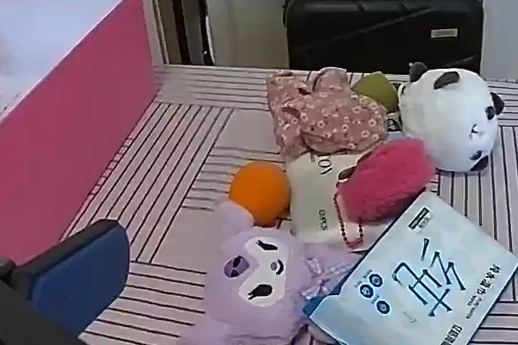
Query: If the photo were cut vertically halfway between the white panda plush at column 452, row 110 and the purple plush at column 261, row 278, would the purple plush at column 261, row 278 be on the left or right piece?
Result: Left.
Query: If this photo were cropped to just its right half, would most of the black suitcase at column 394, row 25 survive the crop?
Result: Yes.
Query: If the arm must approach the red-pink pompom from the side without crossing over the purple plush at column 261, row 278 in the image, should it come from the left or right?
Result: Right.
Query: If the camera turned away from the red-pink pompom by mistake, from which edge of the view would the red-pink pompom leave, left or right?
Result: Right.
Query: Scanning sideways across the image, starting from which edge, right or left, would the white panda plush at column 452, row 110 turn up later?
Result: Left.
